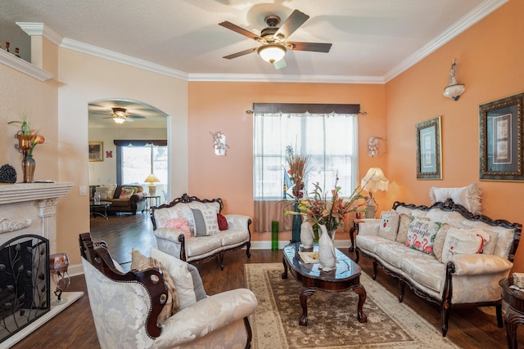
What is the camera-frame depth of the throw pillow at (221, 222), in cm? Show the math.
Opposite edges: (220, 213), (222, 230)
Actual size parallel to the image plane ≈ 28.0 cm
Apparent size = √((222 − 220)² + (230 − 213)²) = 17 px
Focal length ≈ 270 px
Distance = focal length × actual size / apparent size = 270 × 28.0 / 17 = 444.7 cm
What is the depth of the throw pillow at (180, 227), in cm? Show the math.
Opposite edges: (165, 221), (190, 234)
Actual size parallel to the image plane ≈ 38.7 cm
Apparent size = √((190 − 165)² + (234 − 221)²) = 28 px
Distance = focal length × actual size / apparent size = 270 × 38.7 / 28 = 373.2 cm
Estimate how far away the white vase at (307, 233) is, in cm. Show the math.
Opposite edges: (307, 220), (306, 249)
Actual size parallel to the image plane ≈ 34.0 cm
Apparent size = √((307 − 306)² + (249 − 220)²) = 29 px
Distance = focal length × actual size / apparent size = 270 × 34.0 / 29 = 316.6 cm
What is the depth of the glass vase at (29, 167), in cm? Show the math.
Opposite edges: (29, 154), (29, 183)
Actual size parallel to the image plane ≈ 28.8 cm
Apparent size = 183 − 154 = 29 px
Distance = focal length × actual size / apparent size = 270 × 28.8 / 29 = 268.1 cm
